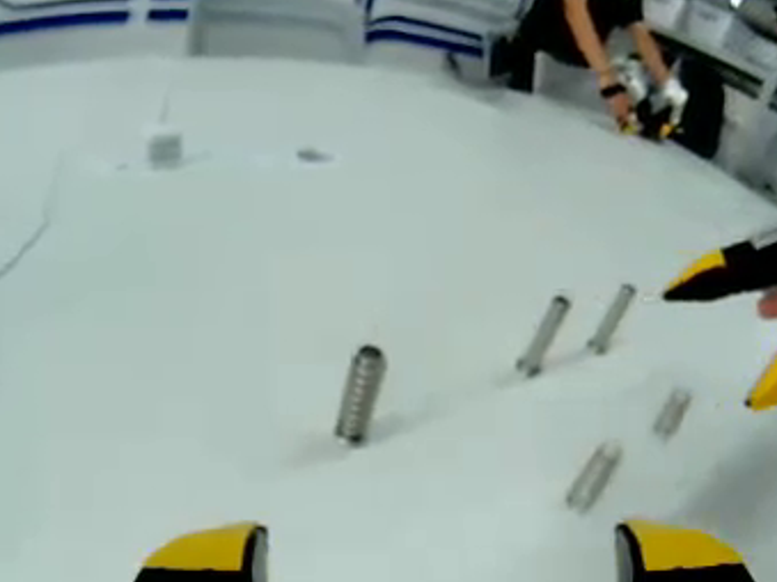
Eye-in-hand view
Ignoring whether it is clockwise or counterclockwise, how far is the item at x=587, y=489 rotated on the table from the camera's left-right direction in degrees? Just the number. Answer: 48
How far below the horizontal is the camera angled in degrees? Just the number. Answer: 34
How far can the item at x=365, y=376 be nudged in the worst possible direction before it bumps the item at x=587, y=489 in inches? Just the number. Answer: 4.3
